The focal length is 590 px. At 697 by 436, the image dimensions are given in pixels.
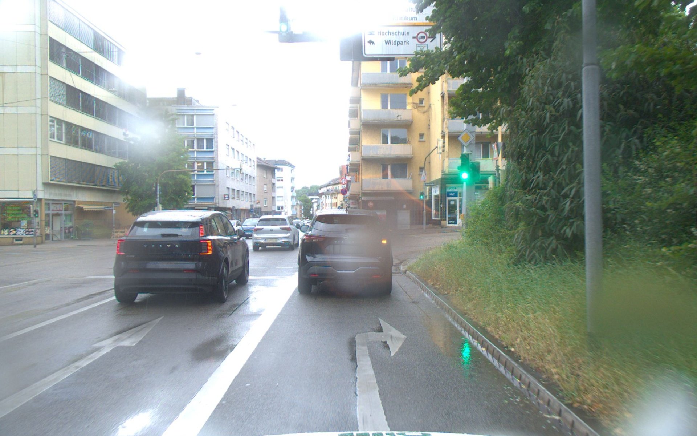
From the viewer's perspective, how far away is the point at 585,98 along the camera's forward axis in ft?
25.6

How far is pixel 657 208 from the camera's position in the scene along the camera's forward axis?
248 inches

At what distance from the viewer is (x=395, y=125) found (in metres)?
52.3

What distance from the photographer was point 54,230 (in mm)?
49276

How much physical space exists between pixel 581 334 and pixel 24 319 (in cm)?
759

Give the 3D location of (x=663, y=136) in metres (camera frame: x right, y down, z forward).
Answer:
(4.03, -0.97, 7.64)

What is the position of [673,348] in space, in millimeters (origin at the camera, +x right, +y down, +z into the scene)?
(2134, 855, 3915)

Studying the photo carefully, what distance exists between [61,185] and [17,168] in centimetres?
406

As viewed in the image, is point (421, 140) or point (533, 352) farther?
point (421, 140)

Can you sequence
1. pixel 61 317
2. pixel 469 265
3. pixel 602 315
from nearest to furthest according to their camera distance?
pixel 602 315
pixel 61 317
pixel 469 265

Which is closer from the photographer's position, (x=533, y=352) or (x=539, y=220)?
(x=533, y=352)

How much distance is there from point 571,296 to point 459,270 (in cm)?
510

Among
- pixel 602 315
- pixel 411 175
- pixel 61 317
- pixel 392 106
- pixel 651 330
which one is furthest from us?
pixel 392 106

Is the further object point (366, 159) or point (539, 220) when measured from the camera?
point (366, 159)

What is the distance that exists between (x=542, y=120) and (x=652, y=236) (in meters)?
2.64

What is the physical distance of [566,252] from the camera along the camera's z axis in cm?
864

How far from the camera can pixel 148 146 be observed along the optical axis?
192 feet

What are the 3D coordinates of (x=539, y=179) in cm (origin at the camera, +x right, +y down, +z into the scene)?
(275, -50, 871)

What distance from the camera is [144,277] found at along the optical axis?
9.19 metres

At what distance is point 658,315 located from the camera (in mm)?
5049

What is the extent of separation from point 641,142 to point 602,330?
13.0 feet

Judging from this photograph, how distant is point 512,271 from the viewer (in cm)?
819

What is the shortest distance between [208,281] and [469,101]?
7143mm
